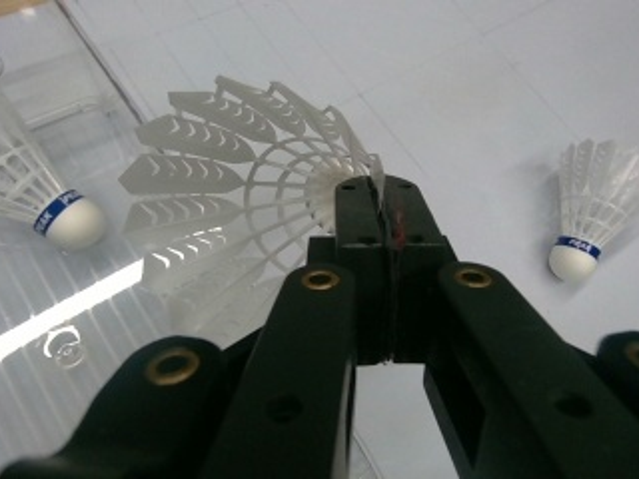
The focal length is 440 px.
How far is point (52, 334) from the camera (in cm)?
20.5
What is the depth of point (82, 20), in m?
0.268
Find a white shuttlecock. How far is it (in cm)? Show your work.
Position in the image: (616, 180)
Edge pixels: (560, 175), (620, 230)
Apparent size = √((620 - 560)² + (230 - 175)²) = 81 px
True size ≈ 4.7 cm
Distance from the camera = focal length × true size / apparent size = 440 × 4.7 / 81 = 25.5 cm
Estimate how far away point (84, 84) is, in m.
0.253
